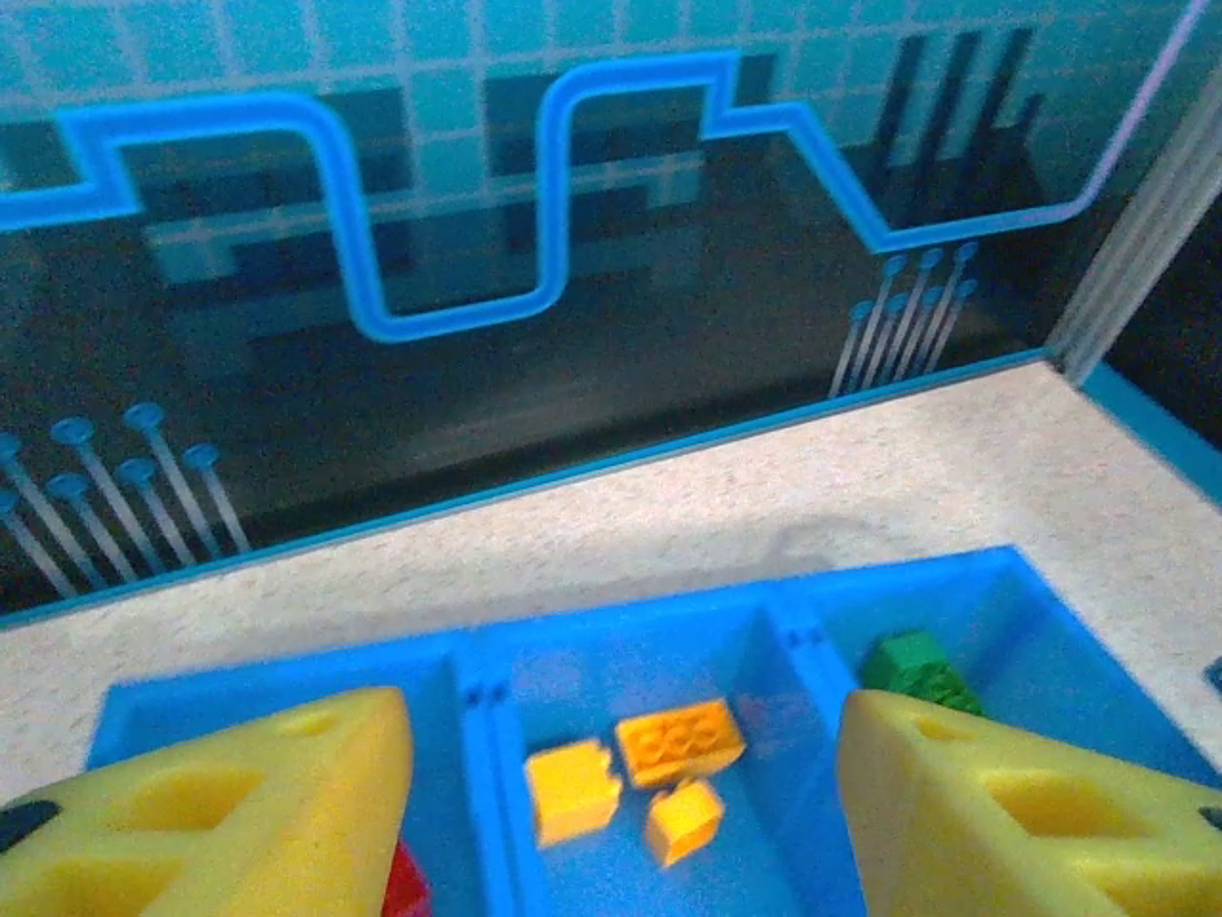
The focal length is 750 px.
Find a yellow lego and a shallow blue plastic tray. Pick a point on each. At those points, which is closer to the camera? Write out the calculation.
Yellow lego: pixel (694, 740), depth ≈ 40.6 cm
Shallow blue plastic tray: pixel (499, 692), depth ≈ 33.0 cm
Depths: 33.0 < 40.6
Answer: shallow blue plastic tray
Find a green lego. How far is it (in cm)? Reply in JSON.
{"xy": [905, 663], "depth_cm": 40.7}
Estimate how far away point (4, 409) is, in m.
0.397
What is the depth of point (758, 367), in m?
0.614
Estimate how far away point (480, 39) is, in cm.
36.0
